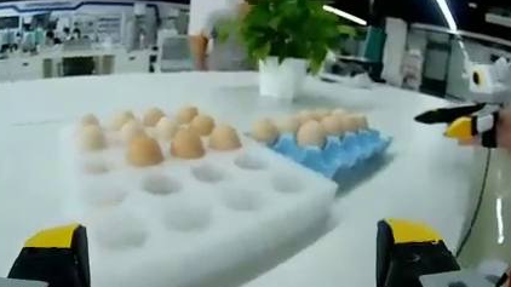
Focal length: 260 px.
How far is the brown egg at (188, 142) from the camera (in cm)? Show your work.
Actual size ≈ 3.5 cm
Opposite edges: (171, 142), (202, 142)
Apparent size = 202 - 171 = 31 px
Distance = focal length * actual size / apparent size = 260 * 3.5 / 31 = 29.4 cm
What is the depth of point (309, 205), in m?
0.208
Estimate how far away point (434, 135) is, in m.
0.501
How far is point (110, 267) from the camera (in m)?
0.128
